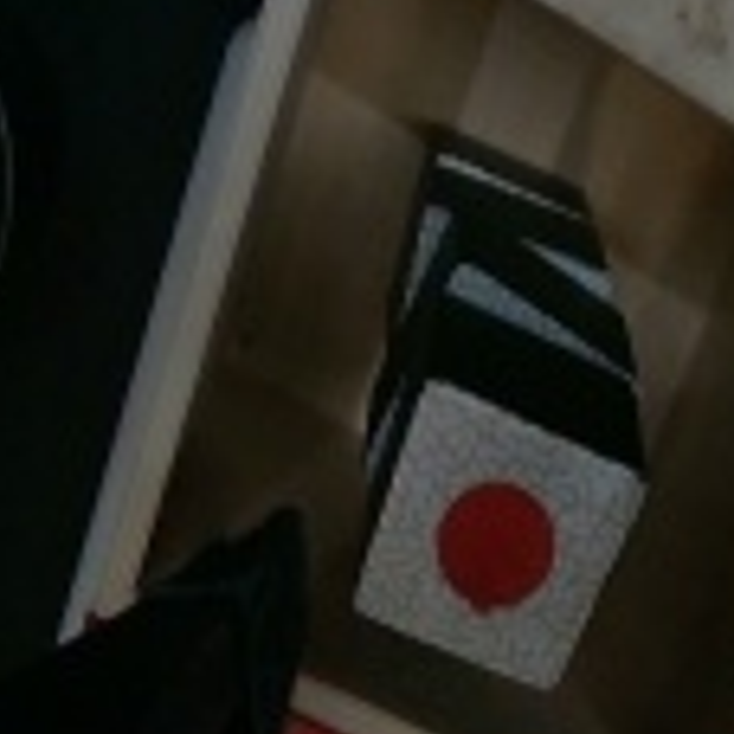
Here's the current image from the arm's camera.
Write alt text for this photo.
A long block resembling a sushi roll lies in a dimly lit wooden container.
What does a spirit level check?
Whether a surface is level or plumb
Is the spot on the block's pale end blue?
No, it's red.
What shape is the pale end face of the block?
Roughly square
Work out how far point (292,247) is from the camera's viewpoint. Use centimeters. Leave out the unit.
24.4
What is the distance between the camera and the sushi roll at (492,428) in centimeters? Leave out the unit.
13.1
